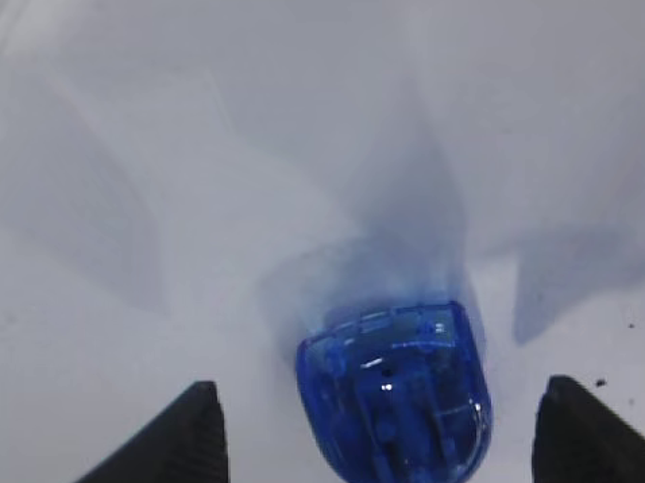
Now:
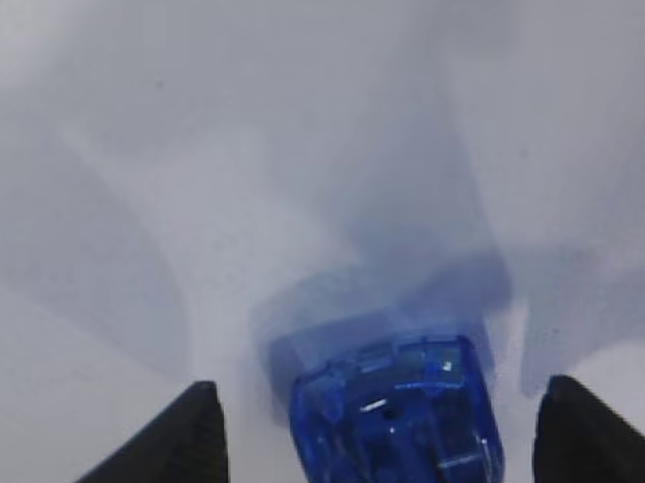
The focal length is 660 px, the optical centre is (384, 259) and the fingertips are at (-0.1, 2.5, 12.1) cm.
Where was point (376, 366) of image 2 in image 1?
[375, 327]
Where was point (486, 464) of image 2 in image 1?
[476, 417]
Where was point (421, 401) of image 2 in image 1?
[416, 358]
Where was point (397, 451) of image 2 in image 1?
[394, 406]
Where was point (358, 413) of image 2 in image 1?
[359, 370]
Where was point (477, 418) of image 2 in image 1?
[467, 375]
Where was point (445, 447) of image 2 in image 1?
[439, 400]
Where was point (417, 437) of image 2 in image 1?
[413, 393]
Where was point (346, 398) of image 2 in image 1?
[348, 356]
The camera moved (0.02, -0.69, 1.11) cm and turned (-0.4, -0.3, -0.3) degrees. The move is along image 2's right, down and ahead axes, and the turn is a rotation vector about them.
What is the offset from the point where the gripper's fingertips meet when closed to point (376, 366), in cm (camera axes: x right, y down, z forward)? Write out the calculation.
Same point in image 1: (375, 327)
Lens distortion: small
Corrected for the turn = (375, 327) rotated by (0.4, 0.3, 0.3) degrees = (378, 322)
Disparity in y = 322 - 366 = -44 px
Pixels from centre = 322 - 259 = 63 px
Depth = (focal length × move down - pixels from centre × move ahead) / disparity = (660 × (-0.69) - 63 × 1.11) / (-44) = (-455.4 - 69.93) / (-44) = -525.33 / (-44) = 11.9 cm
Right of the camera = (x - centre x) × depth / focal length = (376 - 384) × 11.9 / 660 = -0.1 cm
Down from the camera = (y - centre y) × depth / focal length = (366 - 259) × 11.9 / 660 = 1.9 cm
Offset = (right, down, depth) - fingertips = (-0.1, 1.9, 11.9) - (-0.1, 2.5, 12.1) = (0.0, -0.6, -0.2) cm
Between the fingers? yes
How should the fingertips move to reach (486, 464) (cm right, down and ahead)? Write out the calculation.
Same point in image 1: (476, 417)
Lens distortion: small
Corrected for the turn = (476, 417) rotated by (0.4, 0.3, 0.3) degrees = (479, 413)
Disparity in y = 413 - 464 = -51 px
Pixels from centre = 413 - 259 = 154 px
Depth = (focal length × move down - pixels from centre × move ahead) / disparity = (660 × (-0.69) - 154 × 1.11) / (-51) = (-455.4 - 170.94) / (-51) = -626.34 / (-51) = 12.3 cm
Right of the camera = (x - centre x) × depth / focal length = (486 - 384) × 12.3 / 660 = 1.9 cm
Down from the camera = (y - centre y) × depth / focal length = (464 - 259) × 12.3 / 660 = 3.8 cm
Offset = (right, down, depth) - fingertips = (1.9, 3.8, 12.3) - (-0.1, 2.5, 12.1) = (2.0, 1.3, 0.2) cm
Between the fingers? maybe
